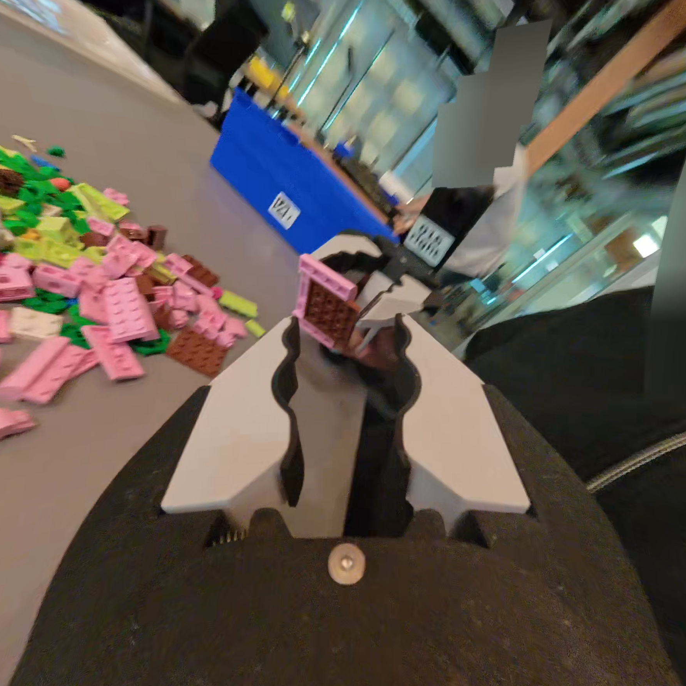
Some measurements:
- the depth at the assembly seen at x=326, y=305? A rough figure will do.
- Approx. 17 cm
- Could you check if the blue bin seen at x=285, y=180 is closer to the camera than 89 cm? Answer yes or no.
- Yes
- Quick one: how much further out is the point at x=324, y=440 than the point at x=43, y=370? A rough figure will do.
- Approx. 10 cm
- Which is closer to where the photo was taken from, the point at x=452, y=290 or the point at x=664, y=587?
- The point at x=664, y=587
- Please report the distance between the lens and the point at x=483, y=306. A rough figure will do.
- Approx. 480 cm
- camera to the point at x=270, y=450 distance pls
A rough figure will do.
- Approx. 7 cm
- Distance of the point at x=455, y=501 from the lens? A rough figure will do.
- Approx. 6 cm
